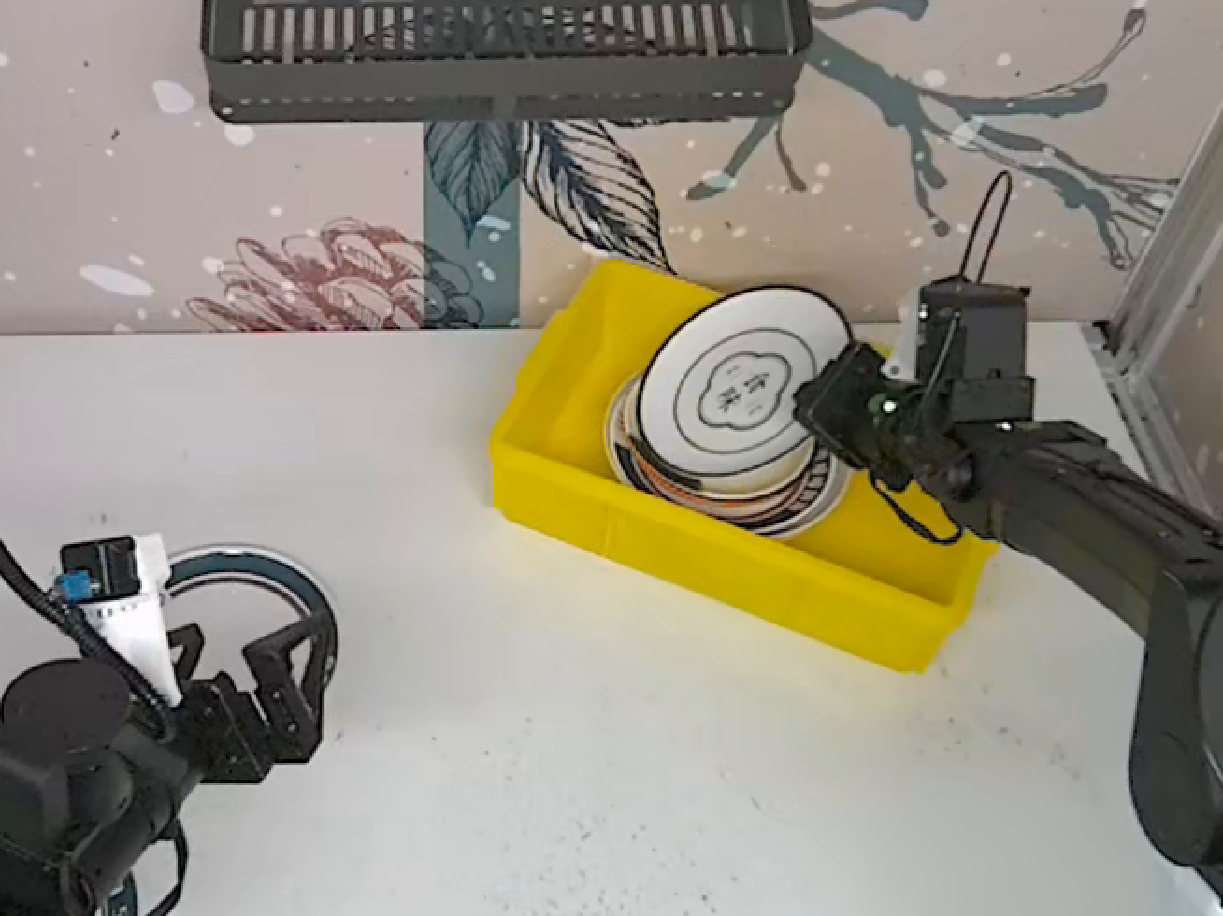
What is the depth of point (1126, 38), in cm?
107.1
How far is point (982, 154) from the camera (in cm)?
115.8
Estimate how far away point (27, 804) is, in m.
0.581
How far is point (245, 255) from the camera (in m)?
1.237
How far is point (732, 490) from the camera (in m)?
1.050
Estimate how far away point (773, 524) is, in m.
1.054
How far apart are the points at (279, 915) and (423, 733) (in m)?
0.163
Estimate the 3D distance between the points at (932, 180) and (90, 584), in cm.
84.5
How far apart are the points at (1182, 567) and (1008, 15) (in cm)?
63.3
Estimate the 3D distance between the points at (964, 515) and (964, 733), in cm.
27.5
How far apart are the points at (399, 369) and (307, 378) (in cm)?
8.6
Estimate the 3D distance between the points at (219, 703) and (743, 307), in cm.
61.3
